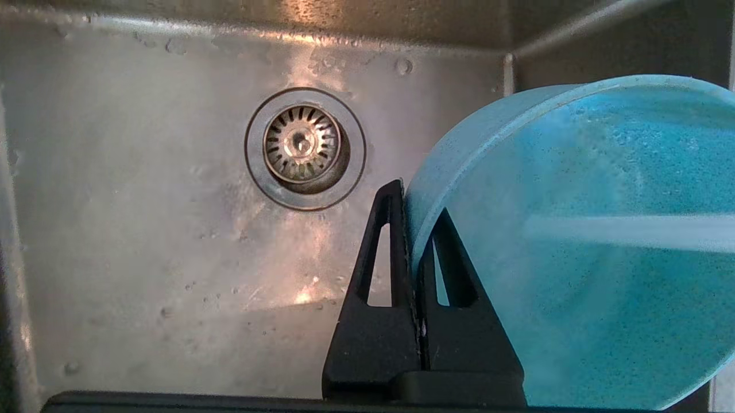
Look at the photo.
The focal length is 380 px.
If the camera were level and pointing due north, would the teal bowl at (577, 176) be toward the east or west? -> east
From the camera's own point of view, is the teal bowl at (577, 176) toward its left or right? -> right
